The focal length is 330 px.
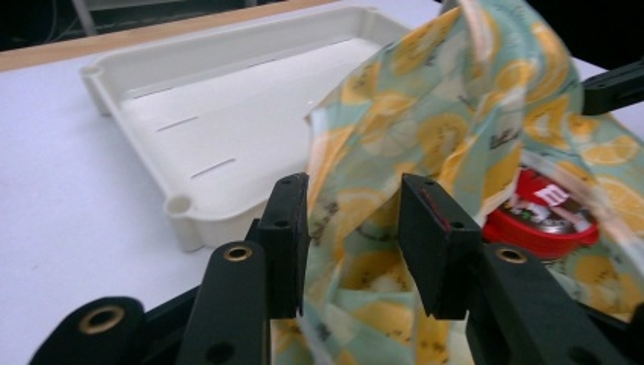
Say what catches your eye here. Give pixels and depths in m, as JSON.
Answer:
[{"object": "drawstring bag", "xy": [424, 120], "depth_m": 0.128}, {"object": "white tray", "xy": [228, 98], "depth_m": 0.309}, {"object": "red round container", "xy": [544, 218], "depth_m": 0.148}]

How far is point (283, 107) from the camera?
309 millimetres

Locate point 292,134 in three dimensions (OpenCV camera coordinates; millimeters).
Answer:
(-26, -41, 282)

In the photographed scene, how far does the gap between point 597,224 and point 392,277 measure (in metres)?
0.106

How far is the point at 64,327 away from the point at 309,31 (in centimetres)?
39.5

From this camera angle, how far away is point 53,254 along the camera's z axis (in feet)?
0.622

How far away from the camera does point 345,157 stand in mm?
120

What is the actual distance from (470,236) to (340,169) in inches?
2.18

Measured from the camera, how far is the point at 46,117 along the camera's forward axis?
26.7 cm

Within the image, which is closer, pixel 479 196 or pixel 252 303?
pixel 252 303

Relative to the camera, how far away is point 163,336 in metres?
0.062

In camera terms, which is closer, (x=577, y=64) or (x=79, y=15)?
(x=577, y=64)

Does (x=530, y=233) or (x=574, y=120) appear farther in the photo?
(x=574, y=120)

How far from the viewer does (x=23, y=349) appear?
0.515ft

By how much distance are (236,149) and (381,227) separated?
0.170 m

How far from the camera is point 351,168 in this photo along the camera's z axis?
0.393ft

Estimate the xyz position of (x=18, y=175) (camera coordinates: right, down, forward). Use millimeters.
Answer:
(-209, -5, 225)

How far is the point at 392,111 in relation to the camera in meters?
0.128
